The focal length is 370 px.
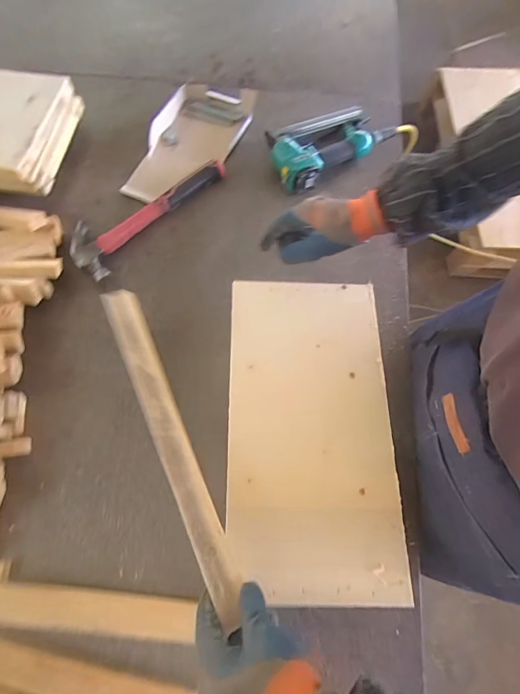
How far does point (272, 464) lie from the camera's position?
50.9 cm

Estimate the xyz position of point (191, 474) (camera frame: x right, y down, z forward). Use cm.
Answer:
(-8.3, 15.3, 44.7)

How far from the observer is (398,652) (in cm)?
46.2

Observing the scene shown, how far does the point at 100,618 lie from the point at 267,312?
447 millimetres

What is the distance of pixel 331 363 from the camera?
56.6 centimetres

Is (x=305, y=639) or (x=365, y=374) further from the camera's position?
(x=365, y=374)

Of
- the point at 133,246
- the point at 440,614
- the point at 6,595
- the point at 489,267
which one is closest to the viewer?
the point at 6,595

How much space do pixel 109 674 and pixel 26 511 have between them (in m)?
0.23

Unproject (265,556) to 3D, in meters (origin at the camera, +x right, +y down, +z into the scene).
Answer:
(0.006, 0.257, 0.463)

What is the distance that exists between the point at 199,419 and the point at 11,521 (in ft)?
0.94

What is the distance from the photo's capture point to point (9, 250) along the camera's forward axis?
0.62 m

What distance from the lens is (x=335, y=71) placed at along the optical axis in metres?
0.91

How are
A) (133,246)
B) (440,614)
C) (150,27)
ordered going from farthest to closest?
(440,614) > (150,27) > (133,246)

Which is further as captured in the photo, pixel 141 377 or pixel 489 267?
pixel 489 267

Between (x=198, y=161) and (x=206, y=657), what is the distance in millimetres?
778

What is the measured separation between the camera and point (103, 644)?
44.7 centimetres

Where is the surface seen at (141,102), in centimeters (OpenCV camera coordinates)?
(-27.6, -57.2, 84.1)

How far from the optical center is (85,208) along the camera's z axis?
2.269ft

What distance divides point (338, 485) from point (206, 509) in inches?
7.16

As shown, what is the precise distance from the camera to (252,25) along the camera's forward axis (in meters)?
0.98

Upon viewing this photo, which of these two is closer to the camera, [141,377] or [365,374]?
[141,377]

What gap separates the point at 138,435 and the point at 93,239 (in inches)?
13.98

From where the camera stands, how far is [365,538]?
0.48m
